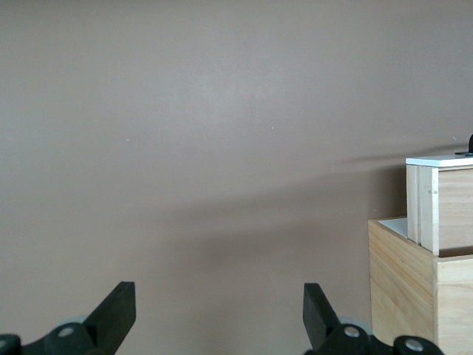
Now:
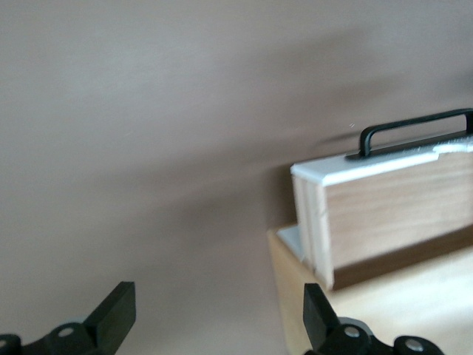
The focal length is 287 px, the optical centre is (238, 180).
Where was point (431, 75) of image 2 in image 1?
out of view
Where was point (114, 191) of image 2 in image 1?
[258, 166]
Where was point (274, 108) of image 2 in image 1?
[389, 116]
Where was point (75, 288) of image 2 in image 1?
[216, 236]
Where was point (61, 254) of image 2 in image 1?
[212, 207]
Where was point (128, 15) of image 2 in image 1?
[291, 42]
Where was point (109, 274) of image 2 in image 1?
[241, 230]
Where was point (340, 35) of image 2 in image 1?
[455, 61]
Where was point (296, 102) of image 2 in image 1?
[409, 113]
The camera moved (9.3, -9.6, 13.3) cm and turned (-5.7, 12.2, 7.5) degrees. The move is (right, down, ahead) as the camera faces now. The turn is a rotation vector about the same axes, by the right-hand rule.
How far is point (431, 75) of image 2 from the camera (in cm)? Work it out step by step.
Match in image 1: out of view, so can't triangulate
Depth by eye ≈ 49.5 cm
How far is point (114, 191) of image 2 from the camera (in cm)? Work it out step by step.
Match in image 1: (258, 166)
Lens distortion: small
Corrected for the turn = (258, 166) rotated by (5.7, -12.2, -7.5) degrees = (193, 138)
Shift in x = 193 - 114 = 79 px
Pixels from centre = 193 - 238 = -45 px
Depth = (focal length × move right - pixels from centre × move ahead) / shift = (287 × 9.3 - (-45) × 13.3) / 79 = (2669.1 - (-598.5)) / 79 = 3267.6 / 79 = 41.4 cm
